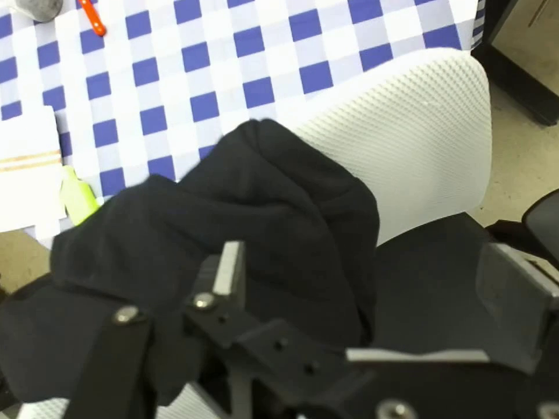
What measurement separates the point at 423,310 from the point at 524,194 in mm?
698

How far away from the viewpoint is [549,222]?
2.086 feet

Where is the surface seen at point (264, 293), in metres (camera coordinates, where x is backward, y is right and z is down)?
(-0.275, -0.010, 0.054)

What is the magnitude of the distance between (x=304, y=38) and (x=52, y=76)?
1.422 feet

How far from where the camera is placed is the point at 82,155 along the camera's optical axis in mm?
701

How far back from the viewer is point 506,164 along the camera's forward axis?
1.240 meters

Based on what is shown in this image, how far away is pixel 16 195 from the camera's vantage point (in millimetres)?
676

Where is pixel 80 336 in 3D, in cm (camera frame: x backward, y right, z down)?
(-25.6, -11.9, 7.6)

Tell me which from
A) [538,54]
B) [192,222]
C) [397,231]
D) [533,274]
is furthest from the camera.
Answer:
[538,54]

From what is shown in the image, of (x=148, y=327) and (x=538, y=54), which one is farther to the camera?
(x=538, y=54)

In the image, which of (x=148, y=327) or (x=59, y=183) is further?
(x=59, y=183)

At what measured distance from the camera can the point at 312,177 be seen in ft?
0.906

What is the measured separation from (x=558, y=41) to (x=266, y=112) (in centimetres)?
104.2

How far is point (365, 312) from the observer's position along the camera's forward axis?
0.342 metres

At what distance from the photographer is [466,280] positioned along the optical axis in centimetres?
73.5

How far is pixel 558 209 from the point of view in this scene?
24.90 inches

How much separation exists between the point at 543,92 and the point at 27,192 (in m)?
1.248

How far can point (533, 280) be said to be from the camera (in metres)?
0.130

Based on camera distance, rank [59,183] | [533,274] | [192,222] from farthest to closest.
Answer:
1. [59,183]
2. [192,222]
3. [533,274]

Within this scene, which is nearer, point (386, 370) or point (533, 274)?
point (386, 370)

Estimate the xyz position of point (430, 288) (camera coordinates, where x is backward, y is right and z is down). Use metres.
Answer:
(-0.743, 0.262, 0.138)

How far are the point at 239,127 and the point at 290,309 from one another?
0.404 feet

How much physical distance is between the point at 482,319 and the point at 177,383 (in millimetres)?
720
